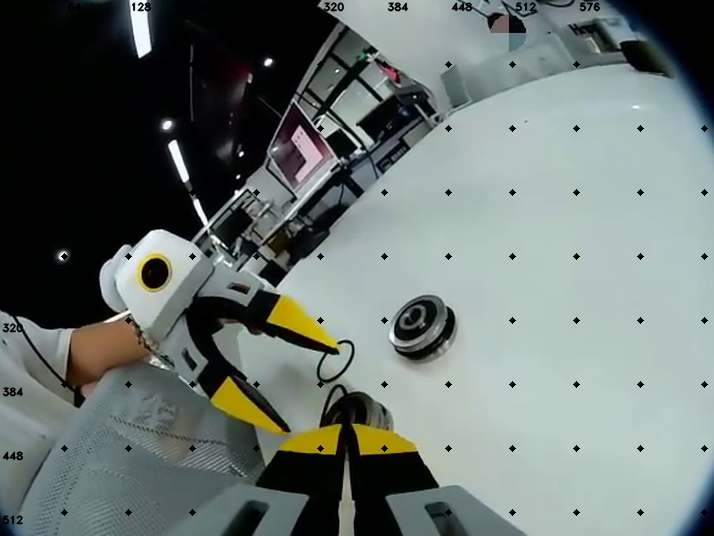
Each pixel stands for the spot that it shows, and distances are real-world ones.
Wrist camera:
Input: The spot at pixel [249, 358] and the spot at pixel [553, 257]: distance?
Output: Approx. 42.0 centimetres.
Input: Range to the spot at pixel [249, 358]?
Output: Approx. 37.6 centimetres.
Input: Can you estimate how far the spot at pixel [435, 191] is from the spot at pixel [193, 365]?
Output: Approx. 36.3 centimetres.
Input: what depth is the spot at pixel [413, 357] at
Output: Approx. 15.0 centimetres.
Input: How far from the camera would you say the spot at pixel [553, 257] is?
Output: Approx. 13.5 centimetres.
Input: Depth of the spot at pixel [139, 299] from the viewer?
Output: Approx. 13.2 centimetres.
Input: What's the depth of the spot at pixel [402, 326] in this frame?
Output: Approx. 15.9 centimetres.
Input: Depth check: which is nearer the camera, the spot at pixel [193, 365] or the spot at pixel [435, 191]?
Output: The spot at pixel [193, 365].
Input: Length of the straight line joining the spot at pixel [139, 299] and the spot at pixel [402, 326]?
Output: Approx. 18.3 centimetres.
